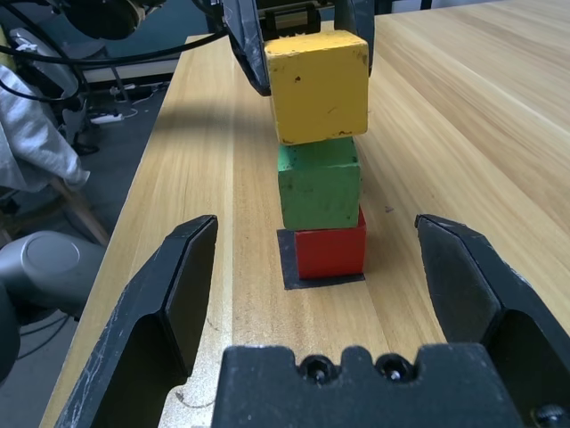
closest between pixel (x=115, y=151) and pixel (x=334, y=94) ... pixel (x=334, y=94)
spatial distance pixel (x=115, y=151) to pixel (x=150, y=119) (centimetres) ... 39
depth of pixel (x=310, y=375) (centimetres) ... 6
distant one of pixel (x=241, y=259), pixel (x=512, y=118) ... pixel (x=512, y=118)
